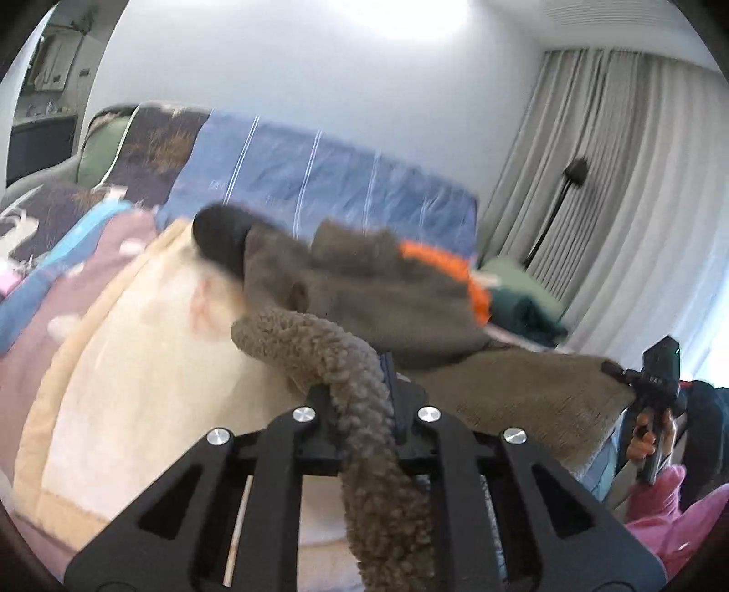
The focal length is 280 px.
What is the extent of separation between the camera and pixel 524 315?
64.8 cm

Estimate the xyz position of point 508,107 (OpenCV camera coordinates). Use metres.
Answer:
(0.927, -1.181, 1.338)

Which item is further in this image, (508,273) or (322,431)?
(508,273)

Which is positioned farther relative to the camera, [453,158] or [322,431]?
[453,158]

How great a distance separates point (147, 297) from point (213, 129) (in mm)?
958

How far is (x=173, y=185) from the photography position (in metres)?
0.843

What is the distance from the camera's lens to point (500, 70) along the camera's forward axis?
1.205 metres

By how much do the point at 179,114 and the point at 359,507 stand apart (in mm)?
1417

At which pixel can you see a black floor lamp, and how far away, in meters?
(577, 171), 0.951 meters

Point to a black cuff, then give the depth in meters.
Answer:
[219, 237], 0.461 meters

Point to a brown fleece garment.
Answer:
(387, 296)

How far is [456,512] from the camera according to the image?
42 millimetres

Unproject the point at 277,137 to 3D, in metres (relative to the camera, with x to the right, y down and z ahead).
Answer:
(-0.375, -0.662, 1.042)

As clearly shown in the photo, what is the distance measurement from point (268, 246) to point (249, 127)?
93.2 cm

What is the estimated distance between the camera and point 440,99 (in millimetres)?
1237

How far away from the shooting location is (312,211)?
3.611ft

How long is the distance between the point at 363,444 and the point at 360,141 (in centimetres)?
138.7

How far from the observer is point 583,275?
1039mm

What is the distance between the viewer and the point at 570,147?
43.58 inches

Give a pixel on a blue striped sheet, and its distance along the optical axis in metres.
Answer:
(319,173), 1.118 metres
